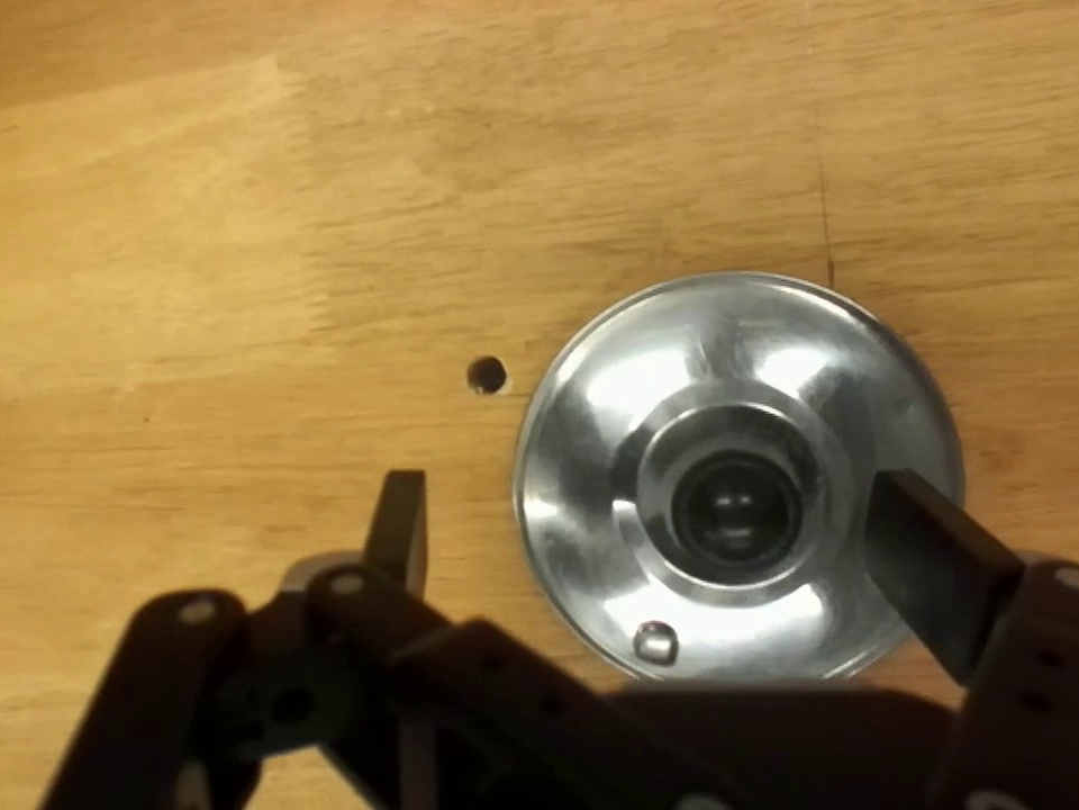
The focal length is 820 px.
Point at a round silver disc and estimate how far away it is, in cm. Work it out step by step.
Position in the image: (734, 395)
Endpoints: (515, 476), (962, 476)
Apparent size = 962 - 515 = 447 px
Physical size ~ 9.5 cm
Distance = focal length * physical size / apparent size = 820 * 9.5 / 447 = 17.4 cm
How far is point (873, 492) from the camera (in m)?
0.160
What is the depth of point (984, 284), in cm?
17.7
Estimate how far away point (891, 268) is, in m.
0.180
